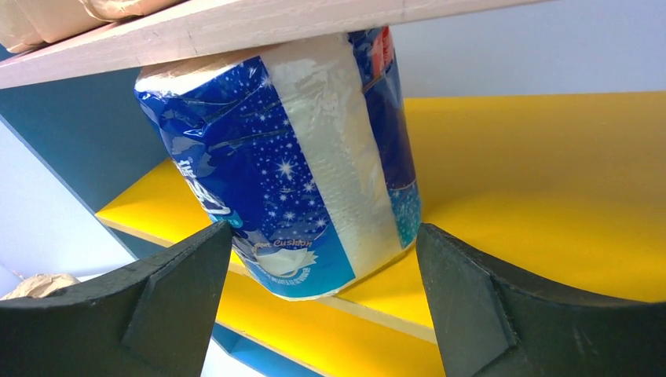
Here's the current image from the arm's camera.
Question: The blue-and-white Tempo paper towel roll, relative to the gripper: left side or right side? Reply in plain English.
Answer: Left, no doubt.

Question: What's the approach-axis offset to the blue-and-white Tempo paper towel roll from the fingertips? Reply in plain English.
Answer: 0.7cm more.

